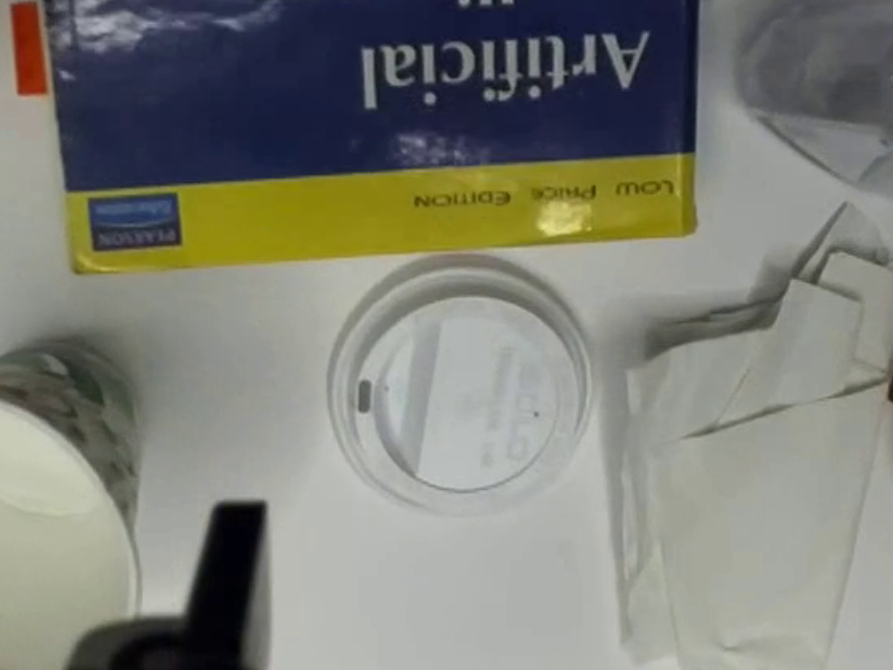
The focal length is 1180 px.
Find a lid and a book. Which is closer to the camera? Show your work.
Lid: pixel (461, 391), depth ≈ 39.9 cm
Book: pixel (370, 18), depth ≈ 32.8 cm
Comparison: 32.8 < 39.9
Answer: book
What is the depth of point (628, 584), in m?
0.424
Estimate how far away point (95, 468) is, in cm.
29.8
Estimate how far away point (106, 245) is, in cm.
33.8
